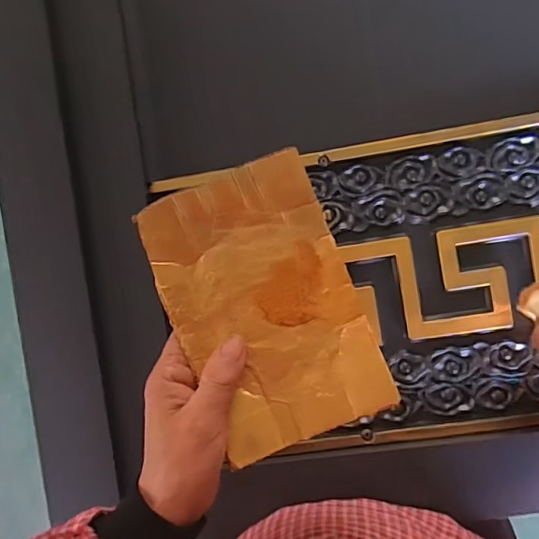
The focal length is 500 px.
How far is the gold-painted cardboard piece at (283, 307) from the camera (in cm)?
30.7
